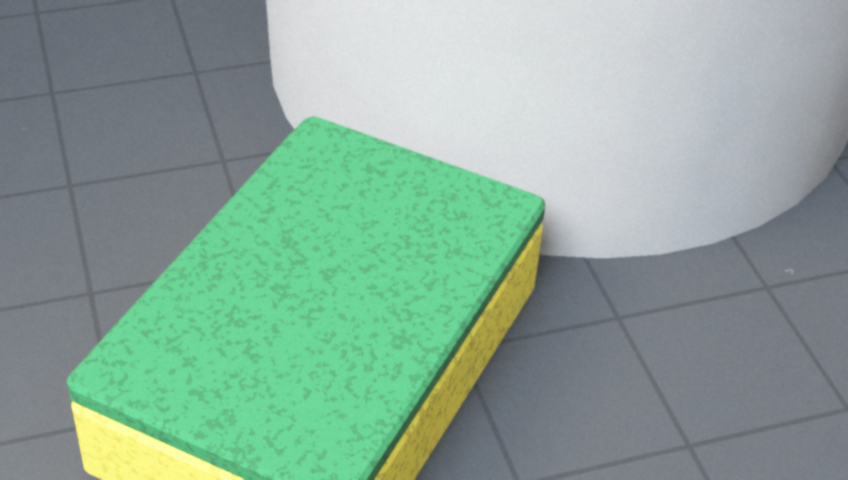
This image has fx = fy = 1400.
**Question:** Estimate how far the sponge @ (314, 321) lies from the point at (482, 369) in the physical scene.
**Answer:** Around 0.046 m.

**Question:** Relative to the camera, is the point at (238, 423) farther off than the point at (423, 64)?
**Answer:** no

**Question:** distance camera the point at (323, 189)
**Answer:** The camera is 0.310 m from the point at (323, 189).

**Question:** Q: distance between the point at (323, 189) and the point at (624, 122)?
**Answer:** 0.068 m

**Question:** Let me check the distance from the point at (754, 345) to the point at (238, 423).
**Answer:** Around 0.126 m.

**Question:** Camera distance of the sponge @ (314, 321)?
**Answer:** Approximately 0.281 m.

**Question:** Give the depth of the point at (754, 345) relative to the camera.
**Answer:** 0.321 m from the camera.

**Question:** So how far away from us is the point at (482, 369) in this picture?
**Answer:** Its depth is about 0.309 m.

